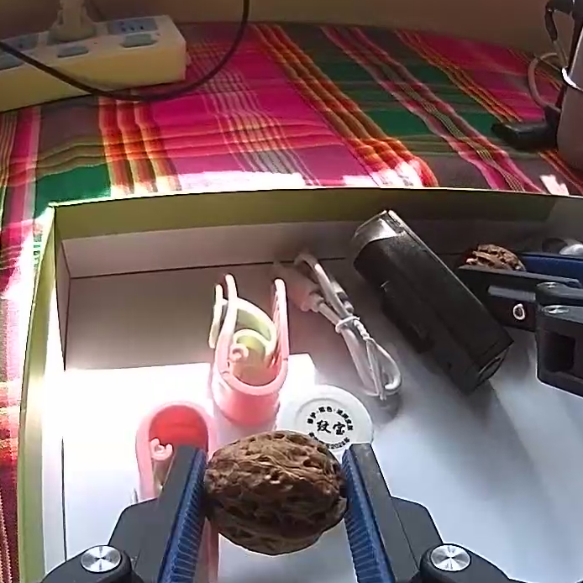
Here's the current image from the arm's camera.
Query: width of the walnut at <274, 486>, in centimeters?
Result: I'd put it at 2.9 cm.
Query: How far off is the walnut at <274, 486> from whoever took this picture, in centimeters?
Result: Looks like 10.2 cm.
